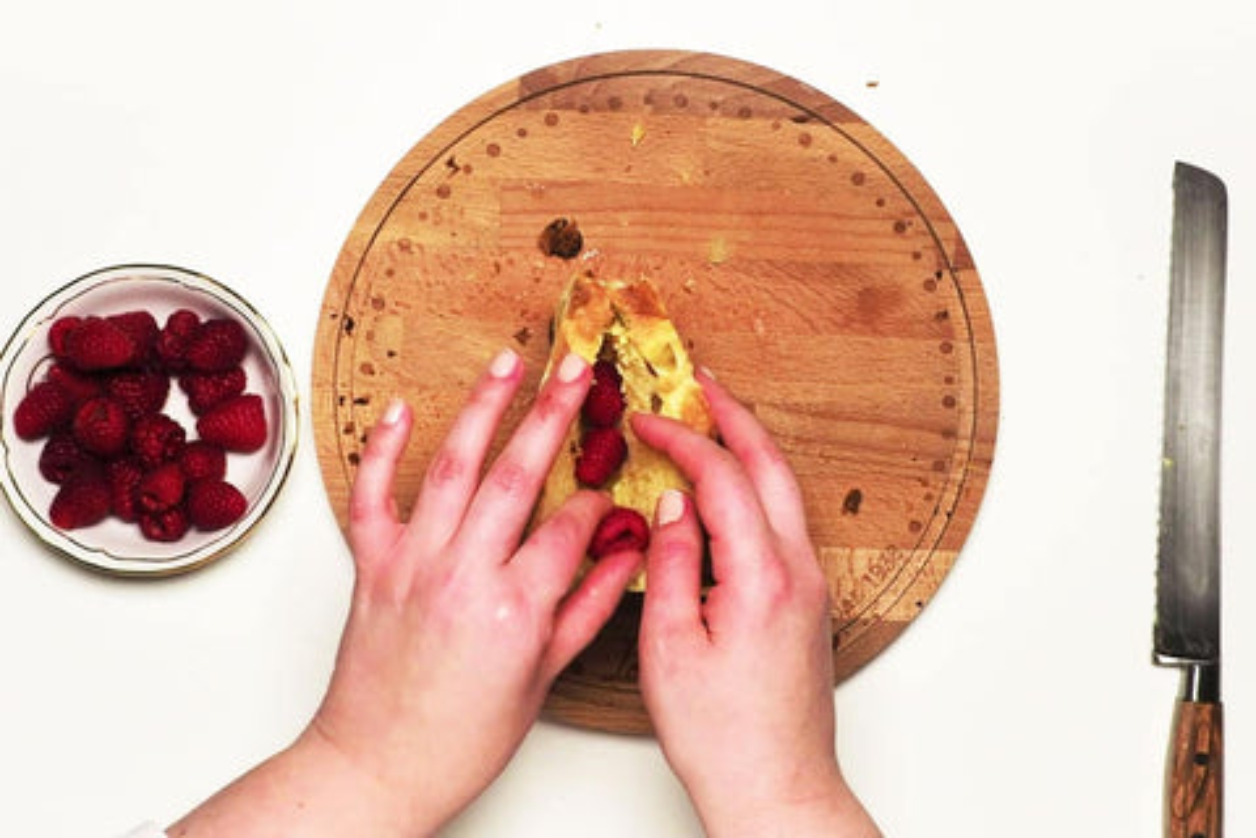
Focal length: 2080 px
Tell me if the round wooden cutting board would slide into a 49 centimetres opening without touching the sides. Yes.
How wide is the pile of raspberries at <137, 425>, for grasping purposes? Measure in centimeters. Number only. 10.3
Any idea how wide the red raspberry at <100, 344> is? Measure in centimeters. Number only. 2.1
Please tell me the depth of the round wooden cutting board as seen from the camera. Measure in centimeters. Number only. 93.0
